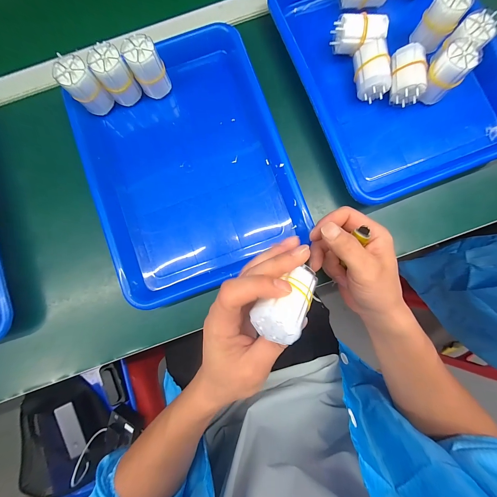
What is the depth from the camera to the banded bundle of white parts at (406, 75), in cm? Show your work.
Opposite edges: (411, 42), (407, 105)
True size across the view ~ 8.1 cm
Size in the image = sqrt((411 - 407)**2 + (105 - 42)**2) = 63 px
Focal length ~ 230 px
Depth = focal length * true size / size in the image = 230 * 8.1 / 63 = 29.6 cm
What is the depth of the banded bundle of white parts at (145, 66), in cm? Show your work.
Opposite edges: (130, 36), (163, 97)
True size across the view ~ 9.1 cm
Size in the image = sqrt((163 - 130)**2 + (97 - 36)**2) = 69 px
Depth = focal length * true size / size in the image = 230 * 9.1 / 69 = 30.3 cm
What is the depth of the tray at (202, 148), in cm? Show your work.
Opposite edges: (156, 45), (241, 269)
True size across the view ~ 31.9 cm
Size in the image = sqrt((241 - 156)**2 + (269 - 45)**2) = 240 px
Depth = focal length * true size / size in the image = 230 * 31.9 / 240 = 30.6 cm
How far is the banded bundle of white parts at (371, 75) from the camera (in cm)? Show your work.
Opposite edges: (367, 41), (370, 103)
True size across the view ~ 8.1 cm
Size in the image = sqrt((370 - 367)**2 + (103 - 41)**2) = 62 px
Depth = focal length * true size / size in the image = 230 * 8.1 / 62 = 30.0 cm
